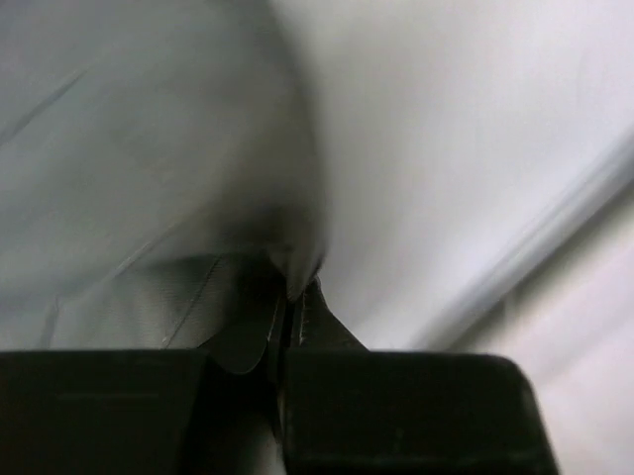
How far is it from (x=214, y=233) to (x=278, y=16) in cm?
6.6

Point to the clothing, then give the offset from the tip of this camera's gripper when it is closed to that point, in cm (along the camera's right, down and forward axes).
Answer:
(150, 148), offset (-3.9, -4.3, -4.1)

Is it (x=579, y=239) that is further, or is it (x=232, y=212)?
(x=579, y=239)

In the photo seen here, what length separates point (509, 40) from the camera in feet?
0.370

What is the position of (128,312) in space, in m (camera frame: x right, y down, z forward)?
(-0.064, 0.025, 0.136)

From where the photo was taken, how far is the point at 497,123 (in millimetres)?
127

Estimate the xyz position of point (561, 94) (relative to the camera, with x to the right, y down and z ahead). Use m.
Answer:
(0.082, -0.048, 0.125)

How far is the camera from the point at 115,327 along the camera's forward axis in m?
0.138

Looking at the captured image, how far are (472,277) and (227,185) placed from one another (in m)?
0.109

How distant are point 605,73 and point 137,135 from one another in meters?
0.146

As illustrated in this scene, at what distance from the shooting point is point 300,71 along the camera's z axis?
0.347 feet

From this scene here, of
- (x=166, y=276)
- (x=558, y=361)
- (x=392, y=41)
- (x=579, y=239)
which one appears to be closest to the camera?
(x=392, y=41)

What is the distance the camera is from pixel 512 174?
13.9 centimetres

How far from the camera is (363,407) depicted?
3.1cm

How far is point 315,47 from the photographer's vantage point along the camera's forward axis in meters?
0.103

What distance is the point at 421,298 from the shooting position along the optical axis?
0.541 feet

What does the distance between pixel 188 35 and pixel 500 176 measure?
0.111m

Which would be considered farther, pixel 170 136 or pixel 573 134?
pixel 573 134
